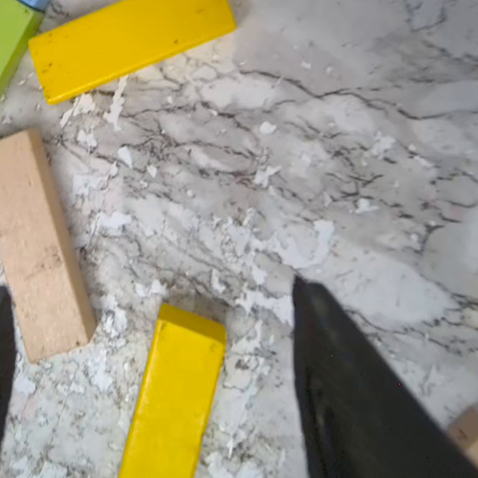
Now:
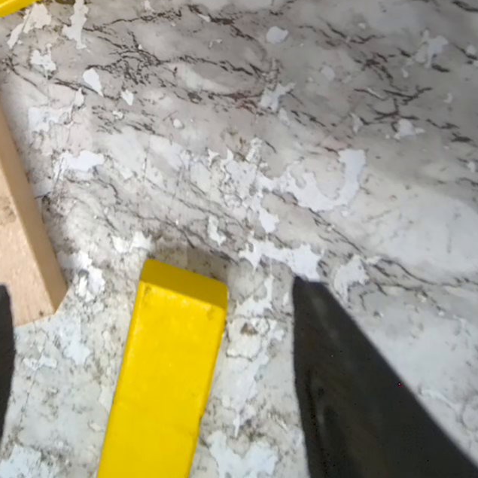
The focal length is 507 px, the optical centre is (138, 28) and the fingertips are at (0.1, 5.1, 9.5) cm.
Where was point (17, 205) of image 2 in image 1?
[63, 253]
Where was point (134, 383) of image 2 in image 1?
[150, 404]
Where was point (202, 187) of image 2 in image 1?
[208, 246]
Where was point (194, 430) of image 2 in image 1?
[196, 449]
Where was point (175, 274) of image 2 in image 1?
[185, 315]
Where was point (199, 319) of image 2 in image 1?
[203, 351]
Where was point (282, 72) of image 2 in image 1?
[271, 157]
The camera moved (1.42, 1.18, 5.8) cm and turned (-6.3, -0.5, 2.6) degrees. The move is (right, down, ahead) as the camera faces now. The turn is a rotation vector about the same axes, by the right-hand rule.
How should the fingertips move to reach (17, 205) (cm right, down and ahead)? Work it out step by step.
Same point in image 1: (63, 253)
Lens distortion: small
Without the rotation = (63, 253) rotated by (6.3, 0.5, -2.6) degrees = (79, 192)
Disparity in x = 79 - 17 = 62 px
Pixels from centre = 79 - 138 = -59 px
Depth = (focal length * move right - pixels from centre * move ahead) / disparity = (507 * 1.42 - (-59) * 5.8) / 62 = (719.94 - (-342.2)) / 62 = 1062.14 / 62 = 17.1 cm
Right of the camera ≈ -4.1 cm
Down from the camera ≈ 5.6 cm
From the fingertips = (right, down, depth) - fingertips = (-4.1, 5.6, 17.1) - (0.1, 5.1, 9.5) = (-4.2, 0.5, 7.6) cm
Between the fingers? no
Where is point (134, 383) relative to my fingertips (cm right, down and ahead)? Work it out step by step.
Same point in image 1: (150, 404)
Lens distortion: small, but non-square pixels can throw off triangulation
Depth ≈ 16.9 cm
Right of the camera ≈ -0.1 cm
Down from the camera ≈ 11.1 cm
From the fingertips = (right, down, depth) - fingertips = (-0.1, 11.1, 16.9) - (0.1, 5.1, 9.5) = (-0.2, 6.0, 7.4) cm
Between the fingers? no
